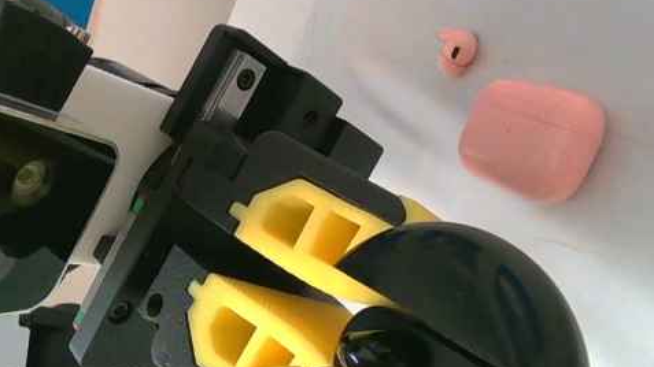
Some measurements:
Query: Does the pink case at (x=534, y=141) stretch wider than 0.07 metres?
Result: No
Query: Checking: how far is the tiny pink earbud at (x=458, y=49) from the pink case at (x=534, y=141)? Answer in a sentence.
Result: The tiny pink earbud at (x=458, y=49) and the pink case at (x=534, y=141) are 0.078 metres apart.
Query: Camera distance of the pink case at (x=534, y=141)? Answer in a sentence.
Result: The pink case at (x=534, y=141) is at a depth of 0.208 metres.
